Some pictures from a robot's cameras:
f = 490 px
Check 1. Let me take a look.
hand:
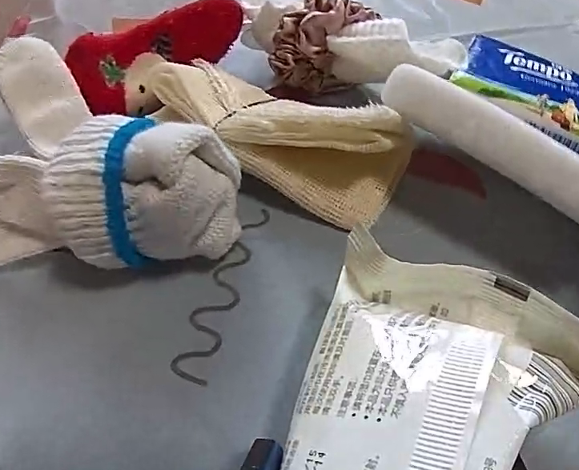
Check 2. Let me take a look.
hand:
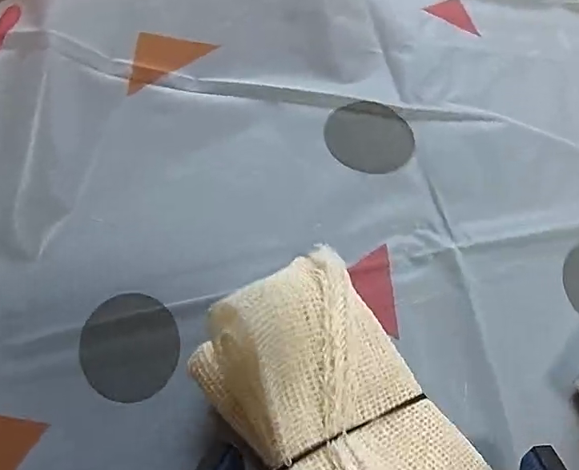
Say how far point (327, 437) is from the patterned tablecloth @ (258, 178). roughly 8.7 cm
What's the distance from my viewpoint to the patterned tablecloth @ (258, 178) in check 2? roughly 15.7 cm
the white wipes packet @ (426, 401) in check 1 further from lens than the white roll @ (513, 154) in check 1 nope
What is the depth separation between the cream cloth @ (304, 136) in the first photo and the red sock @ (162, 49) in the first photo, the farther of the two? roughly 3.9 cm
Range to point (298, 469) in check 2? roughly 9.3 cm
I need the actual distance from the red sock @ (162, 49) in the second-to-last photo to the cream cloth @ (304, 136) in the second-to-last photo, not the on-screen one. roughly 9.0 cm
